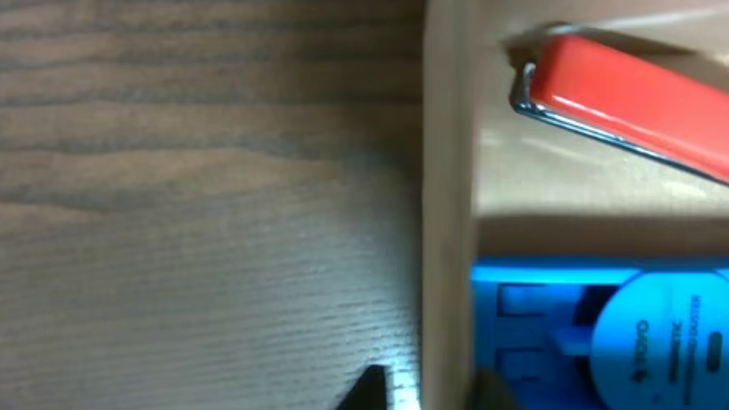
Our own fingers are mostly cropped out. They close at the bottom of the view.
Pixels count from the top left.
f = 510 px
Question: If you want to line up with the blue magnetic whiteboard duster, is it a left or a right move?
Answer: right

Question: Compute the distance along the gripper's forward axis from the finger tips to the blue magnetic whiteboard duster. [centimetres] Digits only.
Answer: 4.8

